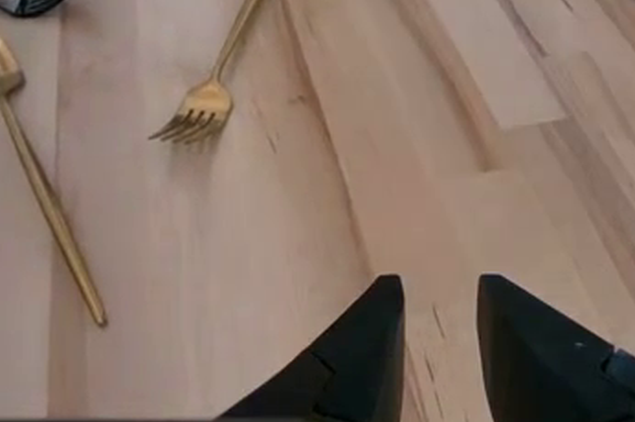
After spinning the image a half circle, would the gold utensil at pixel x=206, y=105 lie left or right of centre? right
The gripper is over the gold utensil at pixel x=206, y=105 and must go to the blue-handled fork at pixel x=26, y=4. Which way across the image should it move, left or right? left
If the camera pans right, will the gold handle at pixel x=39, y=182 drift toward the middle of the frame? no
